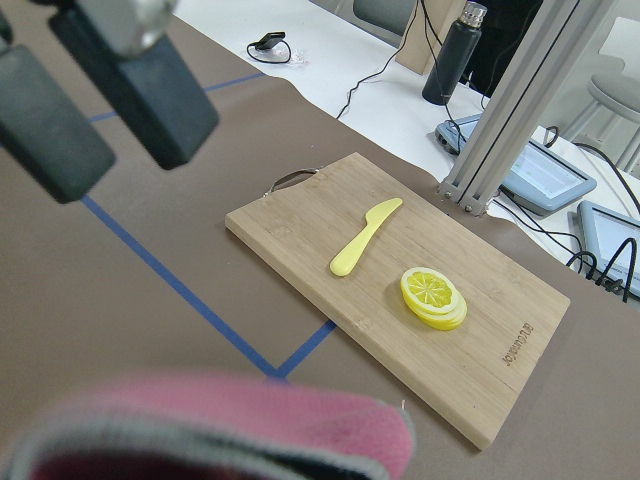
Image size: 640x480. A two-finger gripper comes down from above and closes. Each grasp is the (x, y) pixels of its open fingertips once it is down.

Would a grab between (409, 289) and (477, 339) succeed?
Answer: No

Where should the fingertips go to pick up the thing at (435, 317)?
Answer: [[390, 278], [468, 329]]

